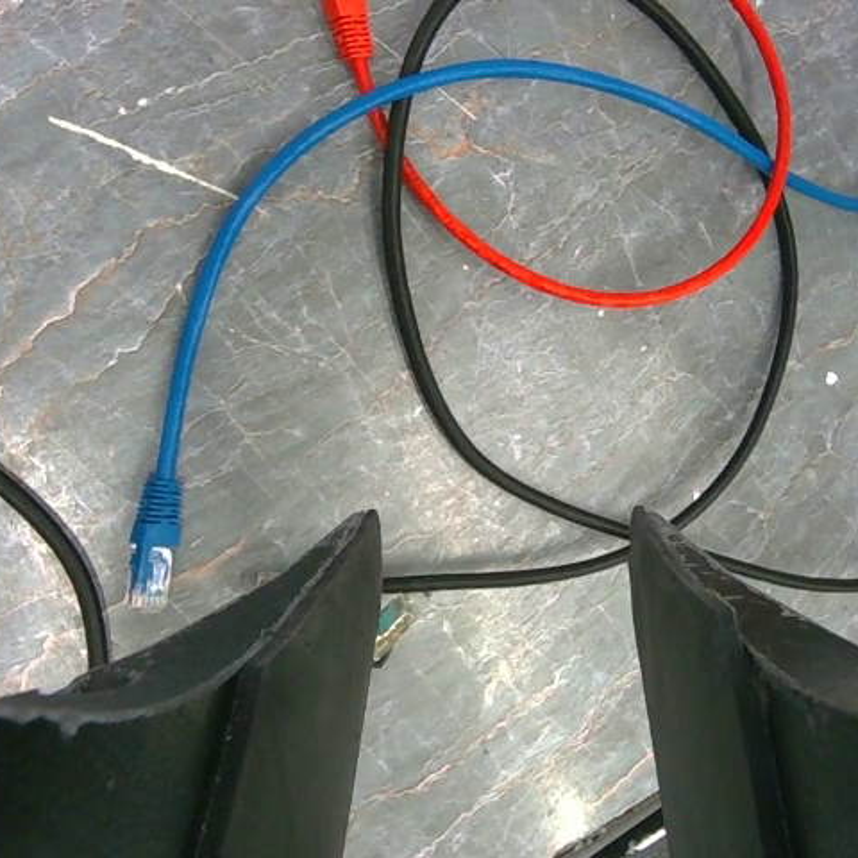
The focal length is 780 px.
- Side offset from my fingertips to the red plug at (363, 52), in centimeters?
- 5.1 centimeters left
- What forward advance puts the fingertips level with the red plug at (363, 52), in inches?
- 7.8 inches
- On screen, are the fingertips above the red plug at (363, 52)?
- no
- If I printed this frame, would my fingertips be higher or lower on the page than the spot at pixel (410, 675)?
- higher
